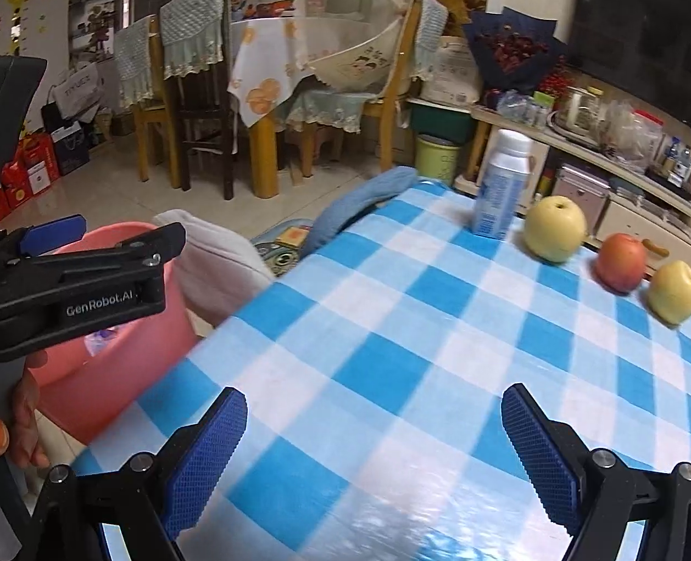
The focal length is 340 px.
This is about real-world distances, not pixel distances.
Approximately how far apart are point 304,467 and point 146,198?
1716mm

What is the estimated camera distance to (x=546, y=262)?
365 mm

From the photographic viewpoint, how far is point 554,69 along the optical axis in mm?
1027

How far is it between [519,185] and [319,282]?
251mm

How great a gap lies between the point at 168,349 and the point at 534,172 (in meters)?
1.36

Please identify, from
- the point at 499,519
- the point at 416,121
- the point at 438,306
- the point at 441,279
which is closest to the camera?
the point at 499,519

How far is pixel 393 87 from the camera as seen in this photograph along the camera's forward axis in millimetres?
1166

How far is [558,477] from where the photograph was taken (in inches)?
2.37

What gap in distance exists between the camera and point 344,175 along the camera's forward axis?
1.62 meters

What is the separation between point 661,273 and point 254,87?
1.30 metres

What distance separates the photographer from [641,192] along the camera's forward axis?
933 millimetres

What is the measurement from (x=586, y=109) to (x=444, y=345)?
4.493ft

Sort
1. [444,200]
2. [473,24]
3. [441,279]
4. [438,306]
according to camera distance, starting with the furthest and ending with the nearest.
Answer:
[473,24] > [444,200] > [441,279] > [438,306]

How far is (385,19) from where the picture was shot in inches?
41.38

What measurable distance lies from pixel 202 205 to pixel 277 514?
1453 millimetres

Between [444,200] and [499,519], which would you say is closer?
[499,519]

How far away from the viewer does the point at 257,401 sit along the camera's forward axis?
219 mm

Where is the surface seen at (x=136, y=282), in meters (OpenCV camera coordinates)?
(-0.078, 0.000, 0.108)

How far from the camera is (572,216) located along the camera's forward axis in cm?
32.7

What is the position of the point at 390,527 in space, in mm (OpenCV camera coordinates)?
(23, 141, 155)

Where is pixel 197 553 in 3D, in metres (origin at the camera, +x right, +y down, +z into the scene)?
(-0.091, 0.154, 0.133)

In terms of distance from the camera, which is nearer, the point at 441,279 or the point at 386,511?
the point at 386,511

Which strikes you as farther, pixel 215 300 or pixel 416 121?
pixel 416 121
